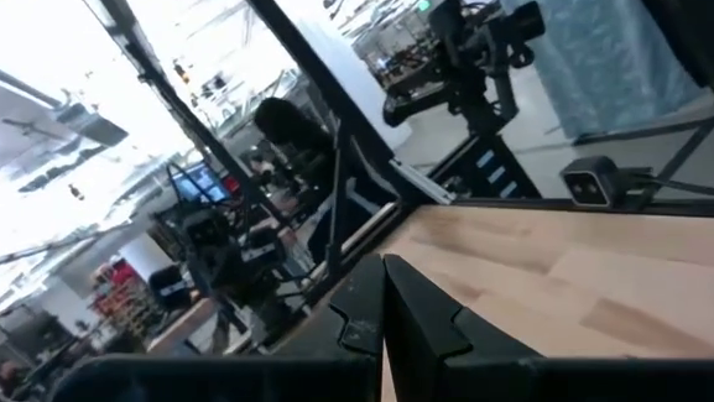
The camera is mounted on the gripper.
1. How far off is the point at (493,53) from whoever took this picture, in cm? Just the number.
69.1
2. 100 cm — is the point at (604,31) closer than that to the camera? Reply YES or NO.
NO
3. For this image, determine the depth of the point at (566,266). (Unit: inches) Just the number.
15.3
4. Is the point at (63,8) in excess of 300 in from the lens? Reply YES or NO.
NO
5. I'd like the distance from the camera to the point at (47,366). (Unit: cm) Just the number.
429.0
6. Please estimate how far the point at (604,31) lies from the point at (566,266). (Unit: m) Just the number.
2.219
